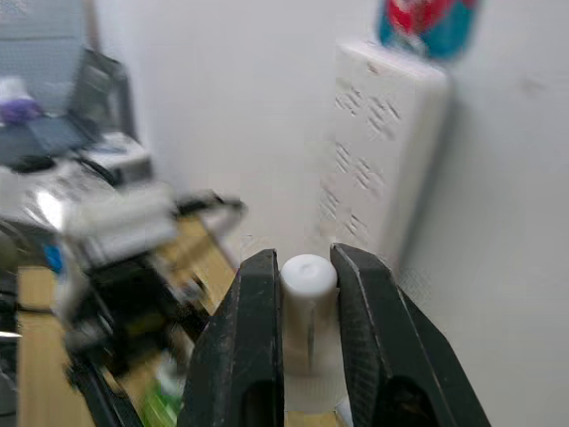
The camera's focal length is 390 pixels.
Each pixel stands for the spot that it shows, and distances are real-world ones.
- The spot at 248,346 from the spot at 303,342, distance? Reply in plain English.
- My estimate is 0.034 m.
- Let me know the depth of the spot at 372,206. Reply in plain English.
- 0.280 m from the camera.
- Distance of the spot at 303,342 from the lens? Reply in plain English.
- About 0.093 m from the camera.
